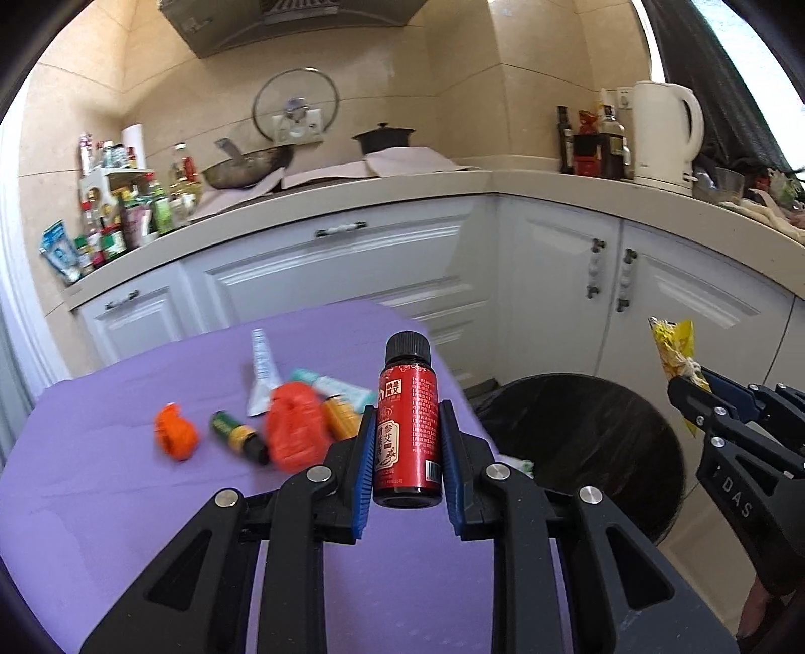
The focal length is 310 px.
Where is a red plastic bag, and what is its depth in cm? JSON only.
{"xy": [297, 439], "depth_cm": 16.7}
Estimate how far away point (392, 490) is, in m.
0.09
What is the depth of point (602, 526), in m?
0.05
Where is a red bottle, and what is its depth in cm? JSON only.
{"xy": [406, 448], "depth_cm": 9.4}
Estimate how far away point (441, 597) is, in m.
0.12
